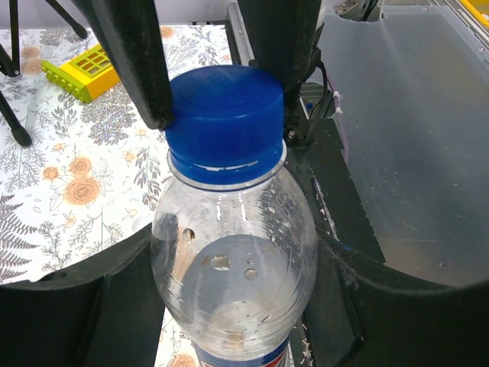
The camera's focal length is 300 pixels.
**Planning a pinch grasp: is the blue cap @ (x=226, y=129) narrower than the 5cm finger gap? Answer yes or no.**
yes

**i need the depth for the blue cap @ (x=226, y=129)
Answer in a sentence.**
The blue cap @ (x=226, y=129) sits 6.3cm from the camera.

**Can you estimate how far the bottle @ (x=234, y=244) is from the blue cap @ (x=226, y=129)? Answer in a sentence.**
The distance from the blue cap @ (x=226, y=129) to the bottle @ (x=234, y=244) is 3.6cm.

